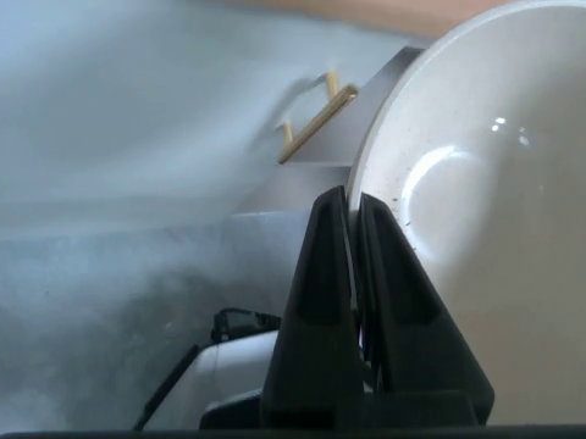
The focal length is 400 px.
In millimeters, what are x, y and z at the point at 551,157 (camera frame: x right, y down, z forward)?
(113, -27, 164)

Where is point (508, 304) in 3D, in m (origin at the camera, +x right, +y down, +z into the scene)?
(0.097, 0.038, 0.170)

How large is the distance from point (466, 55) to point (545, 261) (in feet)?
0.33

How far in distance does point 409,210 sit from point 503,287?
0.187 ft

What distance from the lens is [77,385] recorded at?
0.78 meters

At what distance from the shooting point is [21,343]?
0.75m

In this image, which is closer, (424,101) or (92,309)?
(424,101)

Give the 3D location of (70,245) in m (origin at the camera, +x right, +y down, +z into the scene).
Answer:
(-0.434, 0.052, 0.798)

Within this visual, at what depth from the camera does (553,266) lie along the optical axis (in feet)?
0.55

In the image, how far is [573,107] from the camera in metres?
0.15

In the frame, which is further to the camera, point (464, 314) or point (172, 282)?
point (172, 282)

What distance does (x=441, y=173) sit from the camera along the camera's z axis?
168 mm

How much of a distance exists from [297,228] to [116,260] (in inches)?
16.17

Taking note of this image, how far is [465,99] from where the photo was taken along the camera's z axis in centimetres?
15.1

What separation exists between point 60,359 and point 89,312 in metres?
0.10

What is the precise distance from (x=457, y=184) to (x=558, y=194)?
0.05m

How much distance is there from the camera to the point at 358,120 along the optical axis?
2.041ft

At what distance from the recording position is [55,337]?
2.519 ft

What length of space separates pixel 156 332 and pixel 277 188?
394mm

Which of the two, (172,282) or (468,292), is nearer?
(468,292)

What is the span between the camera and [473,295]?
6.73 inches
